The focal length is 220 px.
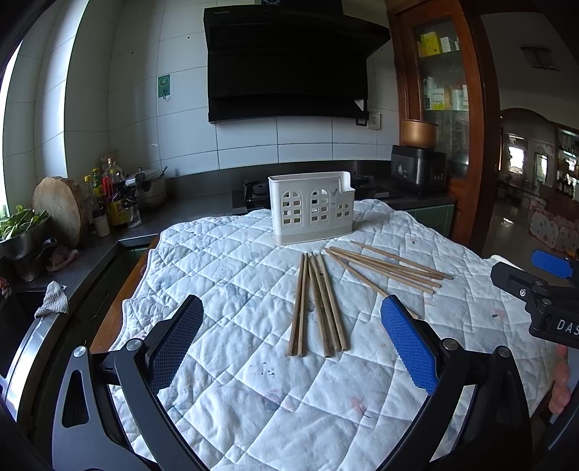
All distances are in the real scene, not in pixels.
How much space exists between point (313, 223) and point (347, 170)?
0.934 meters

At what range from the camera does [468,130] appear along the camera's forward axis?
0.832m

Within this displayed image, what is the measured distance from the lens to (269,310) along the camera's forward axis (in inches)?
11.97

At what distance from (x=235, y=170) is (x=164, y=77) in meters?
0.710

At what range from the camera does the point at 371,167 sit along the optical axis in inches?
52.48

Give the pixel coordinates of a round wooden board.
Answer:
(57, 210)

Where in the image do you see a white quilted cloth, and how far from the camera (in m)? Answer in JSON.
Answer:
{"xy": [217, 275], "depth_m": 0.395}

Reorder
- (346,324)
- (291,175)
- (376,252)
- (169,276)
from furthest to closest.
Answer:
(291,175) → (376,252) → (169,276) → (346,324)

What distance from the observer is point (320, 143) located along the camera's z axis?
4.019 ft

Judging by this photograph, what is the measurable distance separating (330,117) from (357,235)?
3.112 feet

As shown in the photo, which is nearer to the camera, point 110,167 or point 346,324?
point 346,324

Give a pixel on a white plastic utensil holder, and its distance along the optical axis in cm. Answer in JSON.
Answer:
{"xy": [311, 210], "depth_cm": 48.1}

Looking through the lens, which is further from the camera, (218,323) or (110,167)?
(110,167)

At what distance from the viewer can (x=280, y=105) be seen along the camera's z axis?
1.026 meters

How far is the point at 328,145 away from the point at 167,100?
966 millimetres

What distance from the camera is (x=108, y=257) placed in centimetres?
54.1

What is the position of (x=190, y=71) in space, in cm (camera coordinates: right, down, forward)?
(-54.9, -87.5, 87.3)

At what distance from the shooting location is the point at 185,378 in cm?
19.1

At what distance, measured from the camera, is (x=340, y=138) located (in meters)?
1.242

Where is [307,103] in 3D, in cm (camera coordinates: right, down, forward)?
(8.5, -70.1, 105.4)
